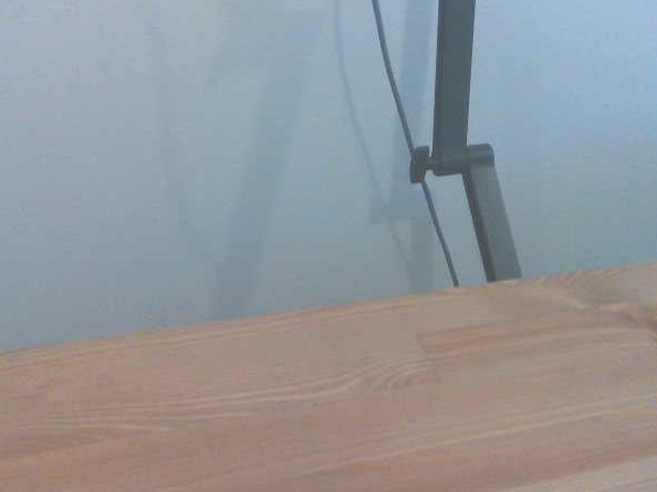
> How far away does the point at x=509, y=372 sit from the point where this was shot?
43 centimetres
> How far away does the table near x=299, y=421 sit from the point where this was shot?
39 centimetres
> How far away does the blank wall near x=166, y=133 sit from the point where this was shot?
68 centimetres
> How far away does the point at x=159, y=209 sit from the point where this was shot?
72 centimetres
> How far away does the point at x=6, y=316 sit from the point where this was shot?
74 centimetres
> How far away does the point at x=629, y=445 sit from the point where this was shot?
39 centimetres
